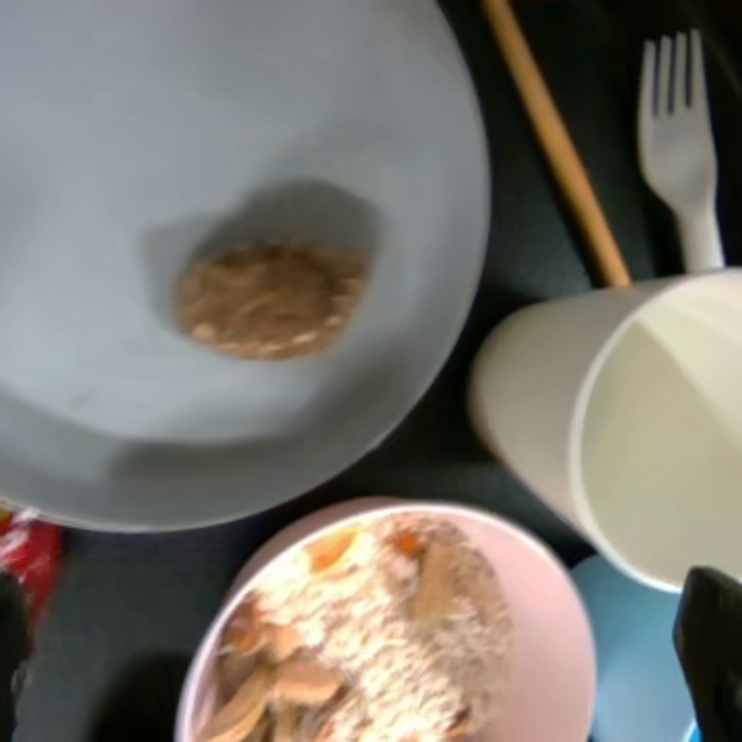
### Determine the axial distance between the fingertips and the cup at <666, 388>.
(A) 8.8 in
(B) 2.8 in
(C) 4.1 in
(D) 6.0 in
C

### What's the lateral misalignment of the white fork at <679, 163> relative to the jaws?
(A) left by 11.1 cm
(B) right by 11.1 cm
B

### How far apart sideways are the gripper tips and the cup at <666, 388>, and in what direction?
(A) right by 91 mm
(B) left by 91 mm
A

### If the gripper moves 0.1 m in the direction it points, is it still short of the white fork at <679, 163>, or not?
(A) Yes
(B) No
A

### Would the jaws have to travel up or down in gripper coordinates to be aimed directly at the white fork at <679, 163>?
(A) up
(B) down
A

